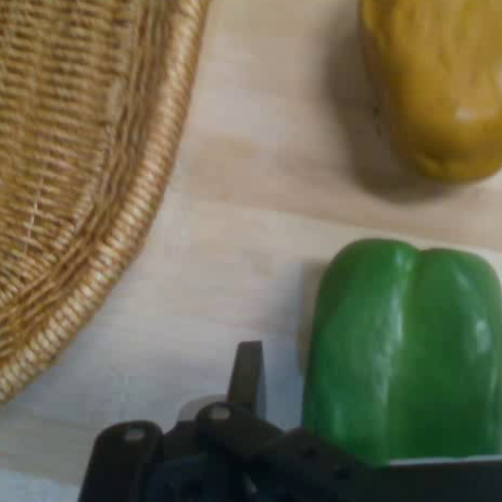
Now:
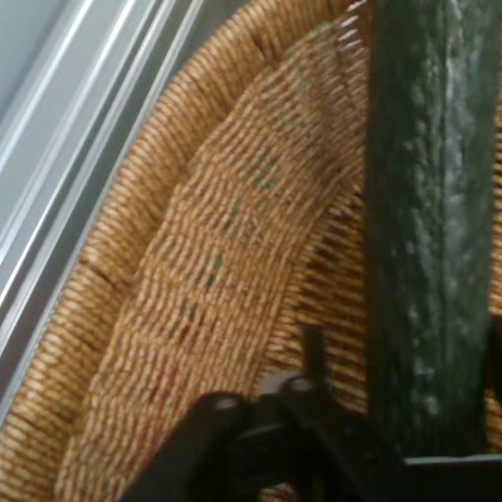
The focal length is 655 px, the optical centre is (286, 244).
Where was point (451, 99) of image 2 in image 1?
out of view
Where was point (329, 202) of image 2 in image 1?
out of view
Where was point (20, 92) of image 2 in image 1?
out of view
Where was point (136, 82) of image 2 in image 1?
out of view
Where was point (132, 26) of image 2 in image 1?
out of view
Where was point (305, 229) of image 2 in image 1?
out of view
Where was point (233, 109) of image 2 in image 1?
out of view
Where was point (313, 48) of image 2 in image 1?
out of view
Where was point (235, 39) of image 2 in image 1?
out of view
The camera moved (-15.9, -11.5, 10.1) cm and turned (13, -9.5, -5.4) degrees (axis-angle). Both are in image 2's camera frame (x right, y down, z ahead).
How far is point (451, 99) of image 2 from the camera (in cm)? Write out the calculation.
Same point in image 1: out of view, so can't triangulate
Depth by eye ≈ 15.5 cm
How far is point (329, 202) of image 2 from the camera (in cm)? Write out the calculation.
Same point in image 1: out of view, so can't triangulate
Depth by eye ≈ 26.0 cm
